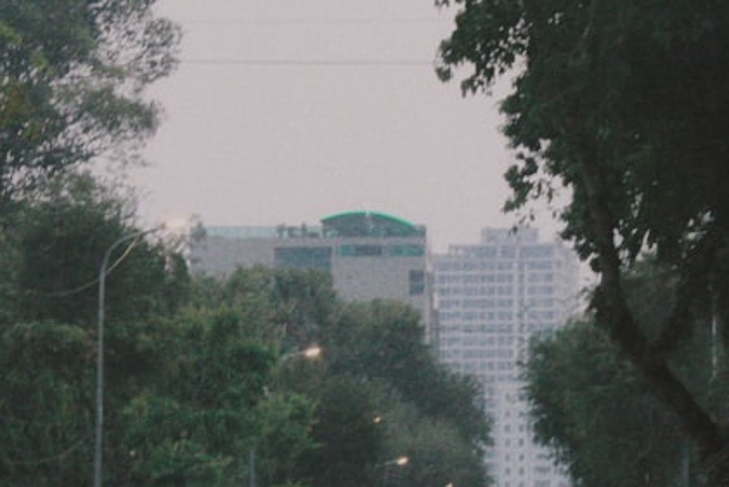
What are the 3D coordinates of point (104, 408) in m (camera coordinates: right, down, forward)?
(-6.70, 4.24, 64.12)

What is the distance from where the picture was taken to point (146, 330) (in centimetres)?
6334

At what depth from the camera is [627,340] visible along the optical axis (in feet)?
119

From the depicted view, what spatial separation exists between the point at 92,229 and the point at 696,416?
32.0m

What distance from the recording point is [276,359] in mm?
73359

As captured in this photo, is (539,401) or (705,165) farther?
(539,401)

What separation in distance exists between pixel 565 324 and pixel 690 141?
36792mm

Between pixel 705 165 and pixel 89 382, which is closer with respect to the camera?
pixel 705 165

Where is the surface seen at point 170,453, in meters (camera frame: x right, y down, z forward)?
(-5.15, 5.56, 65.94)

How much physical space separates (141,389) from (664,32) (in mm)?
36379

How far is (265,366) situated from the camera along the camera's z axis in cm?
7091

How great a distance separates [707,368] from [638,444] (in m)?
4.32

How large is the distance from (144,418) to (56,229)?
5.43 m

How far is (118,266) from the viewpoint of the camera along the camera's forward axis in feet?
208

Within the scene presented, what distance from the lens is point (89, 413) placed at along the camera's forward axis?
63461 millimetres

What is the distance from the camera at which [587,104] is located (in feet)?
106

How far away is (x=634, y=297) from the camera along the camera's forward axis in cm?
5875

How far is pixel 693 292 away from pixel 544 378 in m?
31.0

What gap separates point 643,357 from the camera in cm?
3624

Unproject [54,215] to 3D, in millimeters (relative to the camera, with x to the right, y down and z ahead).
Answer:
(-8132, -724, 65425)
